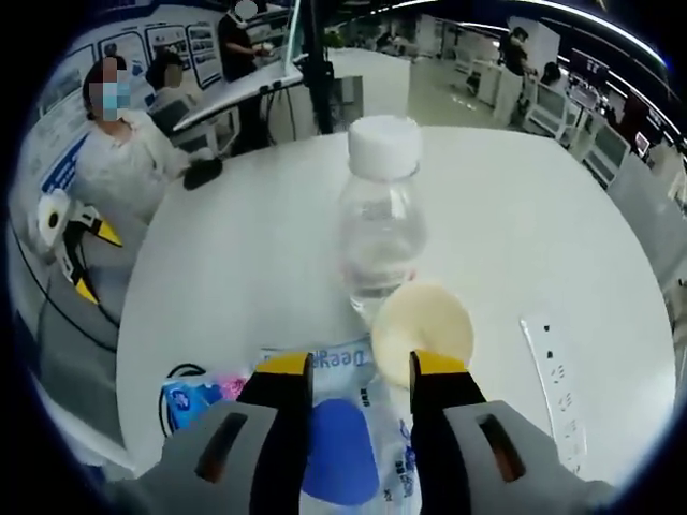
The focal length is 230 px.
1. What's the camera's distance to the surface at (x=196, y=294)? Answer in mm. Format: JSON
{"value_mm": 238}
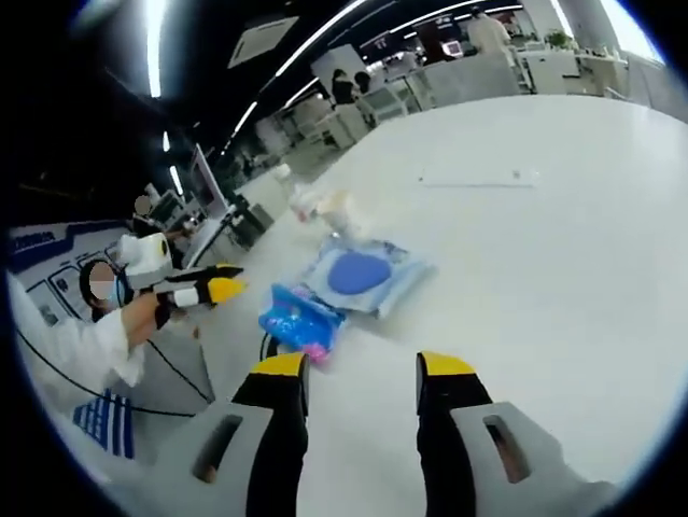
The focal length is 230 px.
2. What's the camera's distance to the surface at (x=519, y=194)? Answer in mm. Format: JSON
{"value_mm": 254}
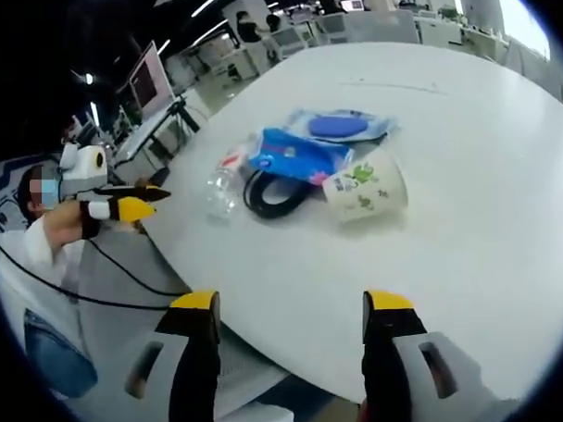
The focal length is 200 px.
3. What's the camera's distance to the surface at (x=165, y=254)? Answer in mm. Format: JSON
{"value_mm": 329}
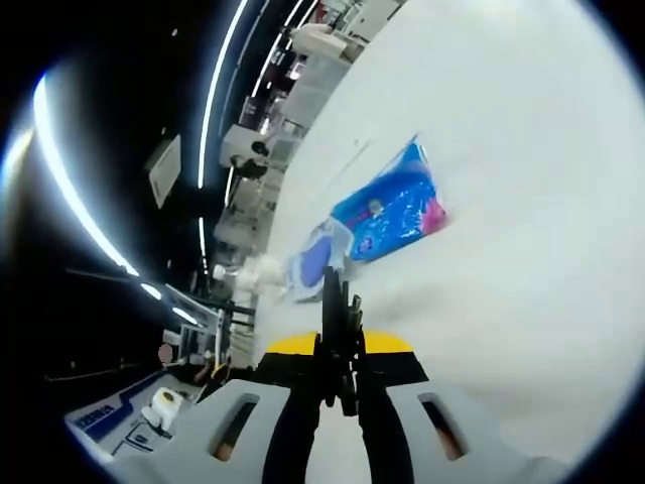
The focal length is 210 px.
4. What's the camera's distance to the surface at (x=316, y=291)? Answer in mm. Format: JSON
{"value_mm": 305}
